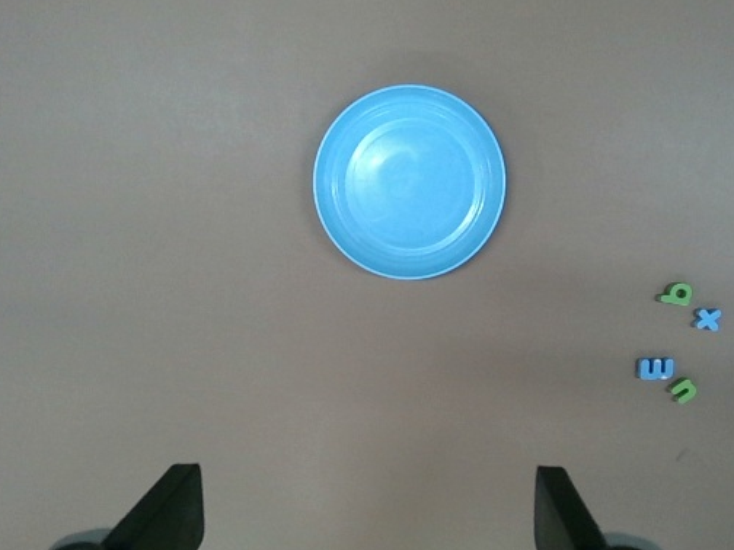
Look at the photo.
I'm trying to figure out if the spot at (x=624, y=10) or the spot at (x=271, y=504) is closer to the camera. Which?
Options: the spot at (x=624, y=10) | the spot at (x=271, y=504)
the spot at (x=624, y=10)
Tell me the distance between the camera and the spot at (x=613, y=432).
Options: 25.2 cm | 63.3 cm | 15.9 cm | 39.9 cm
63.3 cm
Which lies at the greater depth: the spot at (x=342, y=492) or the spot at (x=721, y=82)?
Options: the spot at (x=721, y=82) | the spot at (x=342, y=492)
the spot at (x=342, y=492)
Find the depth of the spot at (x=376, y=496).
Options: 37.4 cm | 210.6 cm | 66.5 cm | 118.4 cm
66.5 cm
